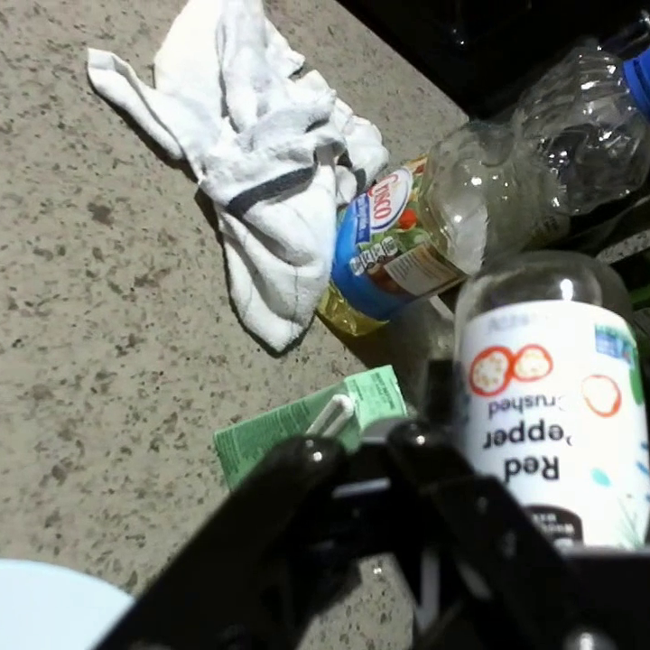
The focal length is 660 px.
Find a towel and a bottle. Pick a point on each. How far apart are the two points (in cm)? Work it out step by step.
Towel: at (249, 118), depth ≈ 45.2 cm
Bottle: at (454, 213), depth ≈ 41.9 cm
Offset across the image ≈ 15.5 cm
Depth offset = 45.2 - 41.9 = 3.3 cm
Distance = sqrt(offset across the image^2 + depth offset^2) = sqrt(15.5^2 + 3.3^2) = 15.8 cm
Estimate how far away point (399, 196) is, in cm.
44.9
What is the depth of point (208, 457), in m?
0.378
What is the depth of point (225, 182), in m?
0.421
